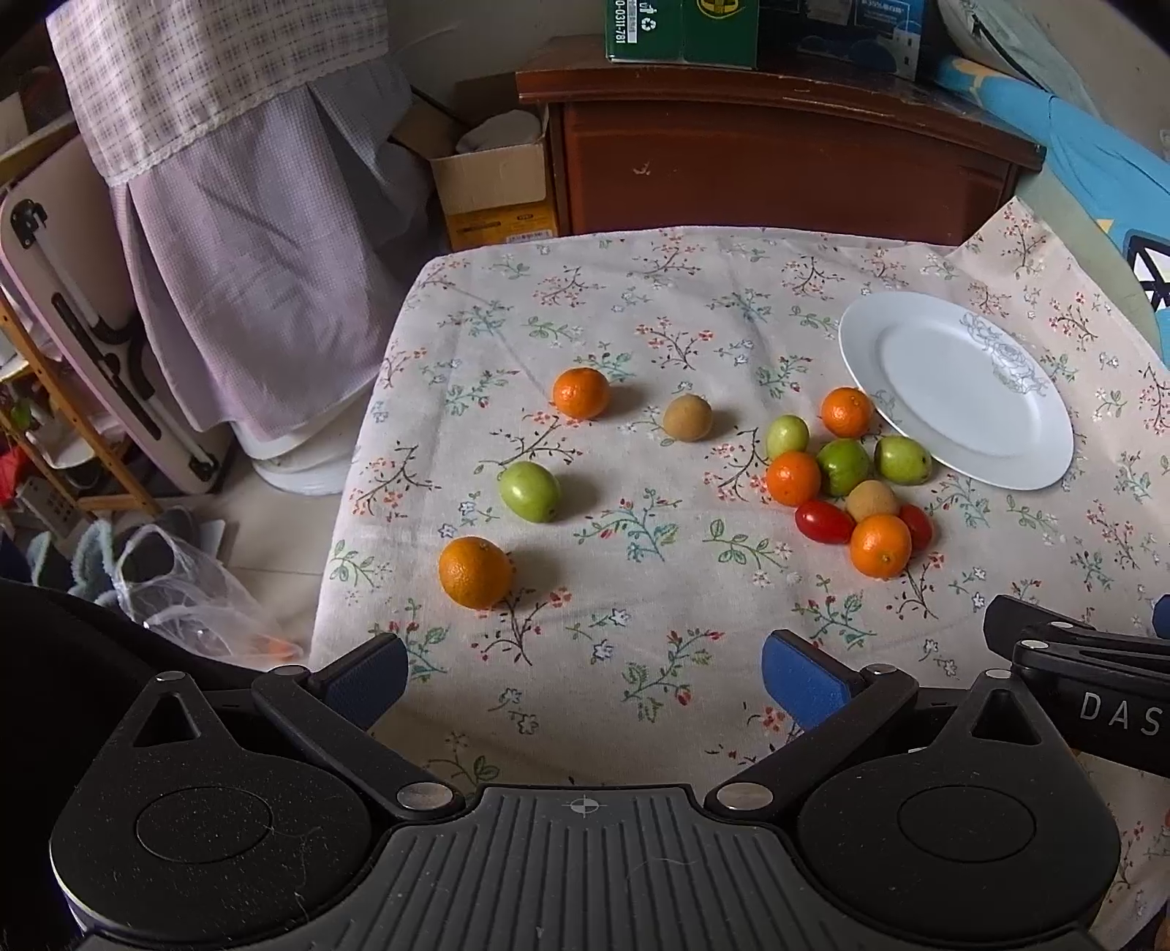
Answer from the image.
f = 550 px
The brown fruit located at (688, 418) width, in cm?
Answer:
I'd put it at 3 cm.
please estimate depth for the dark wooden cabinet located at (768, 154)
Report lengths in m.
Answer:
I'd estimate 0.38 m.
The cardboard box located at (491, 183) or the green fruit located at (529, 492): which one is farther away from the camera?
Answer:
That's the cardboard box.
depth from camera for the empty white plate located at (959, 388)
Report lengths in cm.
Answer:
Estimated at 33 cm.
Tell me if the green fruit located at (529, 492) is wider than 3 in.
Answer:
No
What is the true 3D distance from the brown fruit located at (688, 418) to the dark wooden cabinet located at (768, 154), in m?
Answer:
I'd say 0.28 m.
